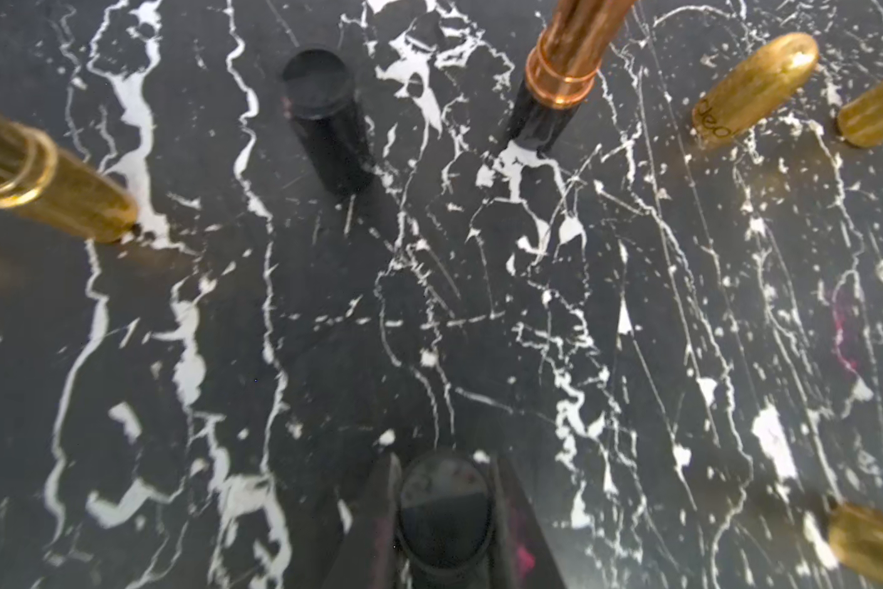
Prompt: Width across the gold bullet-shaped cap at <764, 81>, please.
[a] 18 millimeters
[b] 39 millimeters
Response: a

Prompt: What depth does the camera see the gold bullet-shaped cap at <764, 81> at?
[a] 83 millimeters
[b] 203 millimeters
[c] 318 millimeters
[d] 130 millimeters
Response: d

